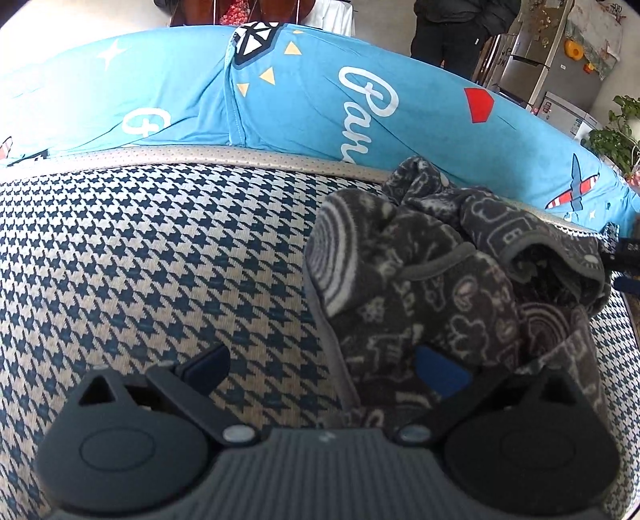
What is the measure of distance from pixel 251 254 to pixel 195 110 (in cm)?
21.3

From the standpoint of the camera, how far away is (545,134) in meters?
0.367

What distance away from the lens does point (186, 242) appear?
23.5 centimetres

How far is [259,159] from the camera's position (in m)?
0.321

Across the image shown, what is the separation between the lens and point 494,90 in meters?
1.955

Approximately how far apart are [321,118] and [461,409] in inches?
13.70

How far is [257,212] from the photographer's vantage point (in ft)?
0.900

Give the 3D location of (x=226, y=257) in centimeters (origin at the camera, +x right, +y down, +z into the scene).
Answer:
(-8.2, -1.5, 23.4)

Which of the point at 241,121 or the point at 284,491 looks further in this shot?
the point at 241,121

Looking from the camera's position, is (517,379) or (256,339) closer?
(517,379)

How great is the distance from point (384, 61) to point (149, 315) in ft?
1.242

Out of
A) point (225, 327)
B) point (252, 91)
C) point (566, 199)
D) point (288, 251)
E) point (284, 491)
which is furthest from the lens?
point (566, 199)

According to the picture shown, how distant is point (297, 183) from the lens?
31.7 centimetres

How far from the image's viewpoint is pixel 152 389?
76 millimetres

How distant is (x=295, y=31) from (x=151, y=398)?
39.7cm

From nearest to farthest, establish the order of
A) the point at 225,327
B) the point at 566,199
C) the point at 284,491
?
the point at 284,491 → the point at 225,327 → the point at 566,199

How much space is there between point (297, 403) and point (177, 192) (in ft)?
0.765

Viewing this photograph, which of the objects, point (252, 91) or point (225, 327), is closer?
point (225, 327)

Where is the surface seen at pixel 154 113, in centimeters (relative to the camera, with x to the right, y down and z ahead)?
(-21.6, -20.4, 28.6)

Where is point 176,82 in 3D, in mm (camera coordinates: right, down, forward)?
(-183, -236, 271)

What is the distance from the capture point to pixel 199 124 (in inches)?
12.01

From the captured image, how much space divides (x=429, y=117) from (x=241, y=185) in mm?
257

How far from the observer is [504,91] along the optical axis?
5.857 feet
